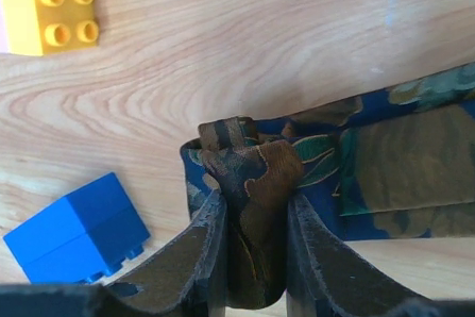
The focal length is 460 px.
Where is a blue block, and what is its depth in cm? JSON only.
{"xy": [77, 231], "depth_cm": 20.9}
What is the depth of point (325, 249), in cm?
9.6
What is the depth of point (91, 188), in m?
0.219
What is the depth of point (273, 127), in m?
0.178
